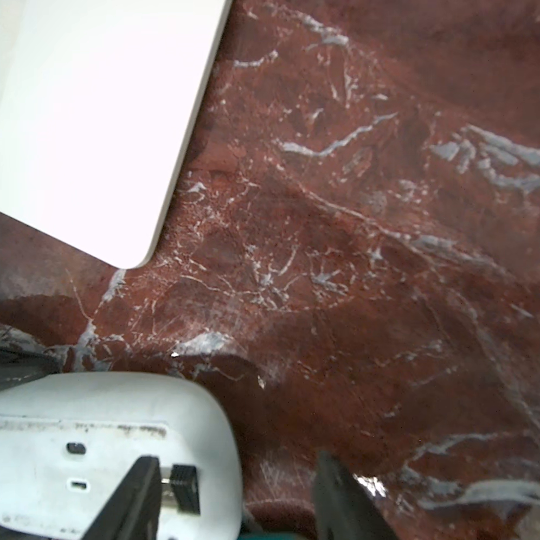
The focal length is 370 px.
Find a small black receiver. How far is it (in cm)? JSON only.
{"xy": [187, 488], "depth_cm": 10.9}
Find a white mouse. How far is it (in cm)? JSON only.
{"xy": [62, 454], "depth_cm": 12.4}
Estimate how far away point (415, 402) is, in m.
0.12
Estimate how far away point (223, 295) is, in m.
0.14
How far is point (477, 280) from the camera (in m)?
0.11
